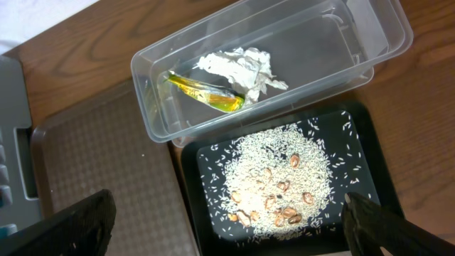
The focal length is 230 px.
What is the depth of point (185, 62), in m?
0.383
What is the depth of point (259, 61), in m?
0.353
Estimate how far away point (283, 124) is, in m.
0.355
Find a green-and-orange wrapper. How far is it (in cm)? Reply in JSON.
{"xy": [206, 92], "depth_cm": 36.6}
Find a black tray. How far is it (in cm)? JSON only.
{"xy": [370, 163], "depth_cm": 32.0}
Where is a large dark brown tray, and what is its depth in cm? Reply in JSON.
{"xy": [93, 171], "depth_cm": 43.9}
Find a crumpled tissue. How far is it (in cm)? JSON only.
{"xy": [238, 65], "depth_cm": 34.9}
